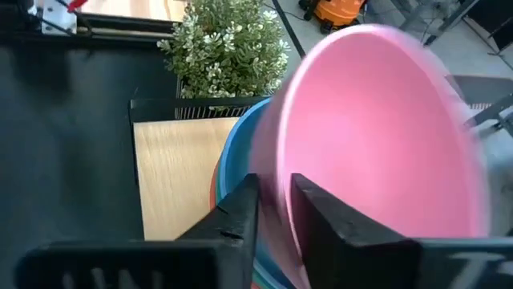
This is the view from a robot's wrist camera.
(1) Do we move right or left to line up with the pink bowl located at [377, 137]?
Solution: Right
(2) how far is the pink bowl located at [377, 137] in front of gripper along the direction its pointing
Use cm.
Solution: 6.4 cm
